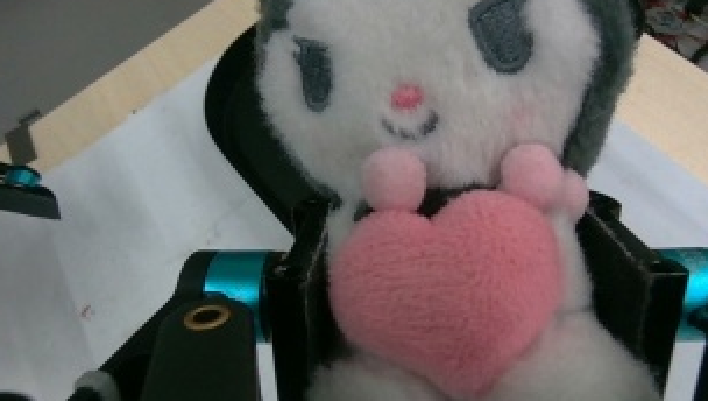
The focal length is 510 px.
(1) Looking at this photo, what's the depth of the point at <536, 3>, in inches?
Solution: roughly 2.6 in
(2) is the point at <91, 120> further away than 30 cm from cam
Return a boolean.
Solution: true
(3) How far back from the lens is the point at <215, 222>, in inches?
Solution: roughly 14.4 in
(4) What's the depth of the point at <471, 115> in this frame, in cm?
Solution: roughly 7.1 cm
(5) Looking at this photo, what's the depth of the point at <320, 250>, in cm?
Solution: roughly 8.7 cm
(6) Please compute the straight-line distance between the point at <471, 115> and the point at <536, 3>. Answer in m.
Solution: roughly 0.017 m
